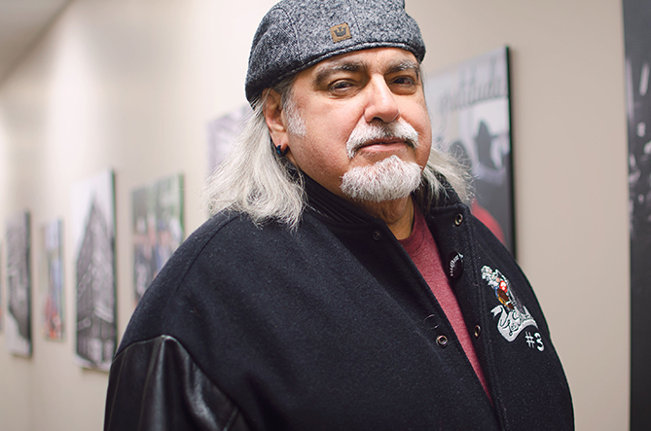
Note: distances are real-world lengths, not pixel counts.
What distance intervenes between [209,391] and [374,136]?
435 mm

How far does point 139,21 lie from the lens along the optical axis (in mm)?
4611

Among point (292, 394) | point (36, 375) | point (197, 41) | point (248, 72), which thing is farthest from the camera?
point (36, 375)

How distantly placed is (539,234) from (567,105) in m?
0.31

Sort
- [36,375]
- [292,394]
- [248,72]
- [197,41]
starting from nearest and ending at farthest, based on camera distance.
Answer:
[292,394], [248,72], [197,41], [36,375]

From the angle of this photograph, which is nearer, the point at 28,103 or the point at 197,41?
the point at 197,41

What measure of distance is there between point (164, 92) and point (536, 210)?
8.48 ft

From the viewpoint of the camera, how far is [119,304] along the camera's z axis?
4.75 m

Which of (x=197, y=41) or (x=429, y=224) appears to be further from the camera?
(x=197, y=41)

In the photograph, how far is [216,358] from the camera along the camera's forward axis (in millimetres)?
1185

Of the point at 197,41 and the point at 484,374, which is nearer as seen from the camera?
the point at 484,374

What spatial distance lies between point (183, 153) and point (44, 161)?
275cm

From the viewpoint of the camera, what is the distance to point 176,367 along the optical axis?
118cm

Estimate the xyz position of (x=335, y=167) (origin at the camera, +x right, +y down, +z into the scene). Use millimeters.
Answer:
(15, -70, 1330)

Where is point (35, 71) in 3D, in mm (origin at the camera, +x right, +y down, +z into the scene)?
(-2128, -1056, 6735)

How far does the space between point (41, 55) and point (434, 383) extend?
592 centimetres

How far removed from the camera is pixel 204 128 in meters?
3.83

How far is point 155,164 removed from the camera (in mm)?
4420

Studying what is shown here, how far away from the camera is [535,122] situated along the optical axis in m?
2.09

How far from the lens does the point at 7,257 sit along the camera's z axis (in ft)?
25.2

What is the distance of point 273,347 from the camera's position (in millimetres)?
1191

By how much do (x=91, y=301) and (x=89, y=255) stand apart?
29 cm

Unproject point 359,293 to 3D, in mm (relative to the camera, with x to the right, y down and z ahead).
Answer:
(47, 108, 1249)
